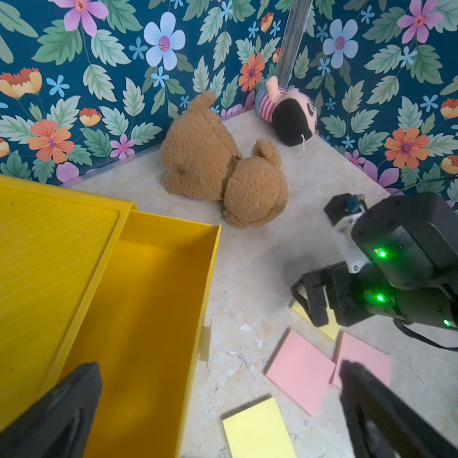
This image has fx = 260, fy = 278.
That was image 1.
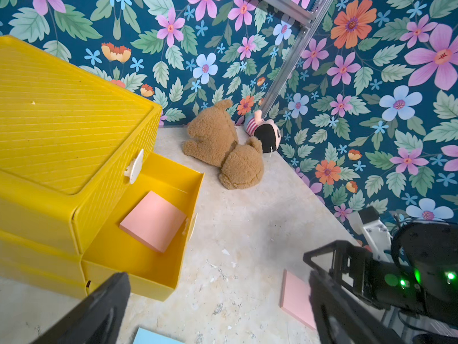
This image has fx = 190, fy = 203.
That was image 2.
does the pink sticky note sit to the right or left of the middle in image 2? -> left
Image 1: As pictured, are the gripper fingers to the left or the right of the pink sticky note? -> left
